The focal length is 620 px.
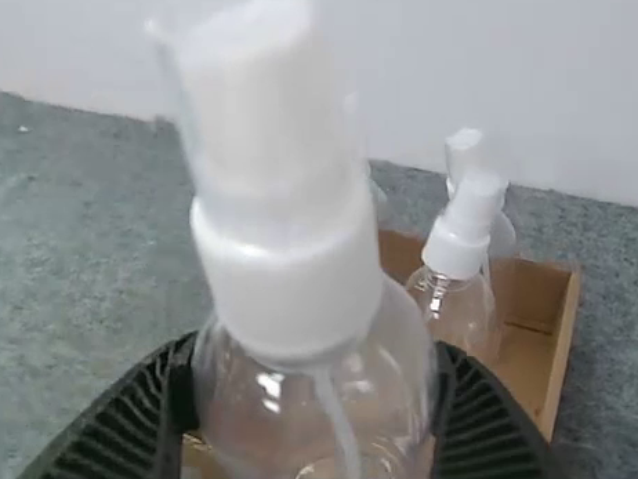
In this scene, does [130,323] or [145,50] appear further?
[145,50]

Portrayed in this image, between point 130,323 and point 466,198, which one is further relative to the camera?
point 130,323

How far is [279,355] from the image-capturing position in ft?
0.329

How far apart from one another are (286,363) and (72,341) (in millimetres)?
374

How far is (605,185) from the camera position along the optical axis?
20.54 inches

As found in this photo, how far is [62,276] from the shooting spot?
48.6cm

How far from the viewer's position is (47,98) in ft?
2.401

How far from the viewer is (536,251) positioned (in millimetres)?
456

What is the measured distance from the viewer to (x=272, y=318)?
0.313 ft

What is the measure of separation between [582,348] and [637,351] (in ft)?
0.097

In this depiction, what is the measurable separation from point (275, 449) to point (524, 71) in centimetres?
45.3

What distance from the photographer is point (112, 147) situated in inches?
24.59

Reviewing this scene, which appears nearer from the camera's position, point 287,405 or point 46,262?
point 287,405

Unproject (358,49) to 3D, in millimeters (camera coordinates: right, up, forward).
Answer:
(34, 166, 538)

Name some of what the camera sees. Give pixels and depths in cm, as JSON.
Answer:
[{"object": "pale wall", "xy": [566, 17], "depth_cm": 45.2}]

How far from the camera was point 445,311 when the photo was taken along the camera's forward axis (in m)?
0.317

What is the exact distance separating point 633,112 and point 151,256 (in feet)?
1.266

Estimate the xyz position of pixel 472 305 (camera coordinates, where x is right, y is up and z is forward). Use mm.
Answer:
(78, -33, 318)
